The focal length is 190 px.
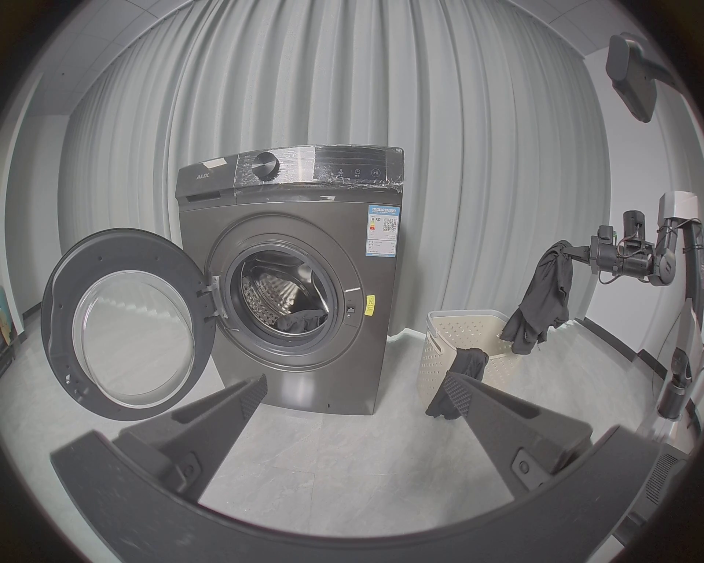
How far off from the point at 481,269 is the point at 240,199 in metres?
1.239

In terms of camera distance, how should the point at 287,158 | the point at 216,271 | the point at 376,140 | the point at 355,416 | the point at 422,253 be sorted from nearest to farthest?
the point at 287,158 → the point at 216,271 → the point at 355,416 → the point at 376,140 → the point at 422,253

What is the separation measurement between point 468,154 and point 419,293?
834 mm

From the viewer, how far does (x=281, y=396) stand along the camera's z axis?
605mm

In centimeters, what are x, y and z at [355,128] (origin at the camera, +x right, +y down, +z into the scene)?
(2.0, -75.7, 79.1)

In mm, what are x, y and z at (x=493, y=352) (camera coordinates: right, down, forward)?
(651, 329, 715)

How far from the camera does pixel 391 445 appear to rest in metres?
0.518

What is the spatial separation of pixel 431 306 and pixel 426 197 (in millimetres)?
626

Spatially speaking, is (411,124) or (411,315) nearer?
(411,124)

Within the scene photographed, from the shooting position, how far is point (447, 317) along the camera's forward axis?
0.730m

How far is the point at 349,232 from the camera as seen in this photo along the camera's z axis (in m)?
0.413

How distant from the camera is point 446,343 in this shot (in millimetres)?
538

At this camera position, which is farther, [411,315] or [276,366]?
[411,315]

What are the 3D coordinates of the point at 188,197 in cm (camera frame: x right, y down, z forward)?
(-43.7, -22.4, 38.8)

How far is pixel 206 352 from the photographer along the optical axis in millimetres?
449

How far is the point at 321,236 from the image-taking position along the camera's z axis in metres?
0.425

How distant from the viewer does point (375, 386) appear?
56.7 cm

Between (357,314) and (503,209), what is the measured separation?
3.523ft

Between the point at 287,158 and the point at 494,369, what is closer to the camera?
the point at 287,158

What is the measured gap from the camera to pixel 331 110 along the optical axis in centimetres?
71.4

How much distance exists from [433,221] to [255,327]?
0.969m

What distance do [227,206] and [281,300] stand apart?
0.494m

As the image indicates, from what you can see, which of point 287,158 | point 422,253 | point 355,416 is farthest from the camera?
point 422,253
